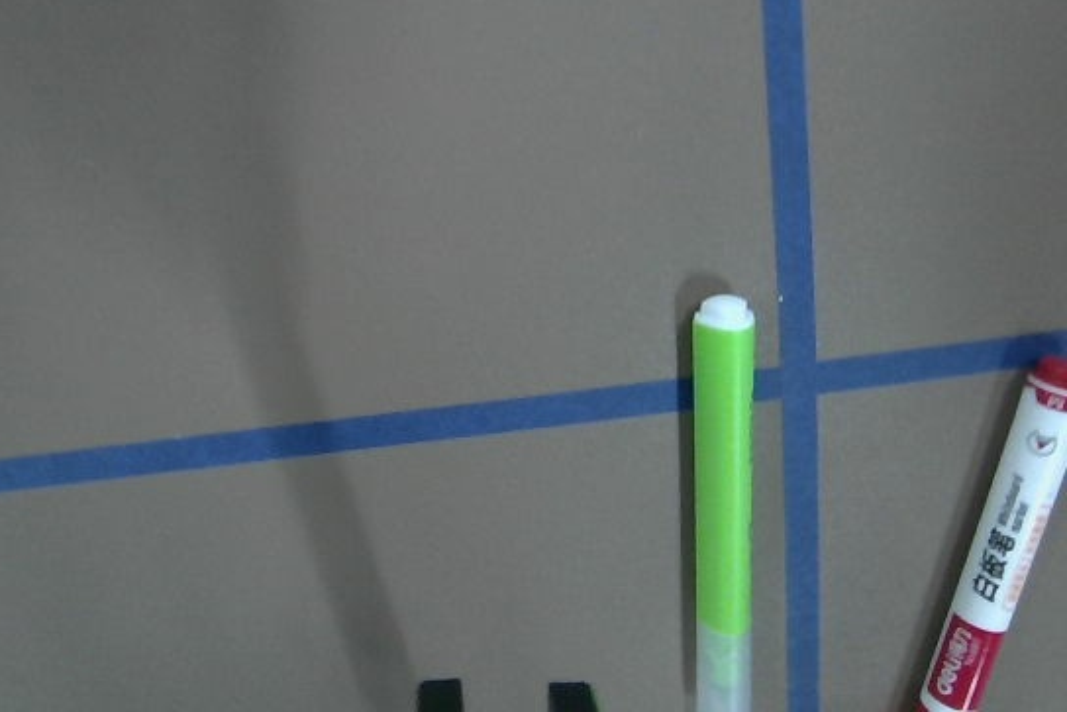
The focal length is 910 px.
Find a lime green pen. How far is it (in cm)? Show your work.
Position in the image: (724, 324)
Opposite edges: (695, 503), (750, 503)
Span in the image = 750 - 695 = 55 px
True span ~ 1.5 cm
Depth = focal length * true span / span in the image = 910 * 1.5 / 55 = 24.8 cm
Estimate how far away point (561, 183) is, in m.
0.238
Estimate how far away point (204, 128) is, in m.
0.233
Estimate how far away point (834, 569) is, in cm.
27.0
